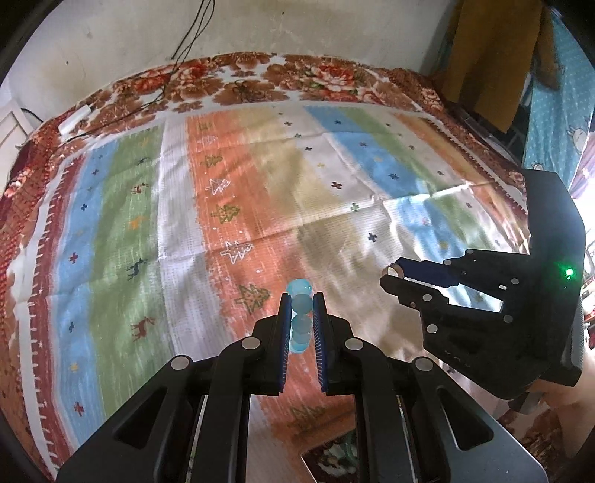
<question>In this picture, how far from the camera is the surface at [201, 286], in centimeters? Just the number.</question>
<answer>25.1</answer>
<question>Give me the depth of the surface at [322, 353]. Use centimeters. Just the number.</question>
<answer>7.4</answer>
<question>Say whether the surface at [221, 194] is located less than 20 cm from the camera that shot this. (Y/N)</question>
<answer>N.</answer>
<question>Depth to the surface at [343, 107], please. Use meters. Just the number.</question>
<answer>0.613</answer>
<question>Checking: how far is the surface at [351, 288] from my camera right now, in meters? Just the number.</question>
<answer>0.282</answer>
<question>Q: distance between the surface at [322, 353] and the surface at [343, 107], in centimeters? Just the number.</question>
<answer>72.5</answer>
